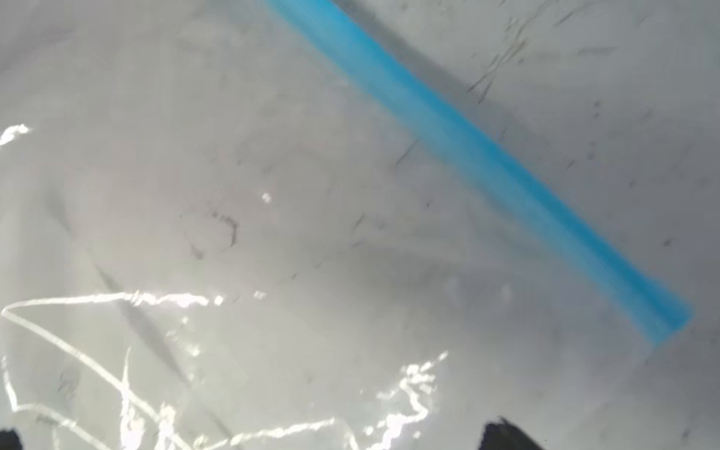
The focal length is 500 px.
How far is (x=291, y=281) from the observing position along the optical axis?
19.2cm

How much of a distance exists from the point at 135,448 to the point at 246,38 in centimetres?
16.1

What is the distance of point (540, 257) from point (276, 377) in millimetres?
101

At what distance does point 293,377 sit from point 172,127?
4.11 inches

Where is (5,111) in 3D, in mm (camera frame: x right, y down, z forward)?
(-162, -48, 196)

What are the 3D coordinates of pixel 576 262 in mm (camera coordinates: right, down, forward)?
(68, 10, 186)

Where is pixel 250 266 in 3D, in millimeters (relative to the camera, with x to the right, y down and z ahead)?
(-43, 15, 192)

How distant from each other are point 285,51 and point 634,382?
0.159 meters

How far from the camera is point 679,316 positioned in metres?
0.189

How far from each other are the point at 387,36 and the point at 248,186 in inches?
3.00

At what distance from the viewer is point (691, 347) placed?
0.189 meters

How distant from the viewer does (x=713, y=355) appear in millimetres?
189

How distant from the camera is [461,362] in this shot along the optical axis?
190 mm

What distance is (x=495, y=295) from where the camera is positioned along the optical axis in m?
0.190

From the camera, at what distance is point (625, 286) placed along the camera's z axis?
0.188 metres

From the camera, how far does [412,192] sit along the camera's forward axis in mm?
192

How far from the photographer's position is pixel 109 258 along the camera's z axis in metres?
0.193

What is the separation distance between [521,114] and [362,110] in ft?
0.180
